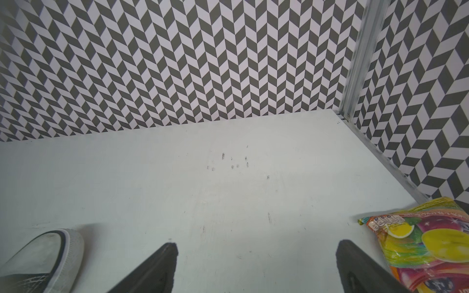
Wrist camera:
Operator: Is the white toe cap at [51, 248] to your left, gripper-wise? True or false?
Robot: true
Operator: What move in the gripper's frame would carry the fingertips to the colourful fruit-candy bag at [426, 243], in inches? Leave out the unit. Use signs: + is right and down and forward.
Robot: (7.2, 2.6, 2.0)
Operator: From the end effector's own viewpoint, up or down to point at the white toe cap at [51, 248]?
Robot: down
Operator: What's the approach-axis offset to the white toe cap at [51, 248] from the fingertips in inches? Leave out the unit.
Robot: 2.8
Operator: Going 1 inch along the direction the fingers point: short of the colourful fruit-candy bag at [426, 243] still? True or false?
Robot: true
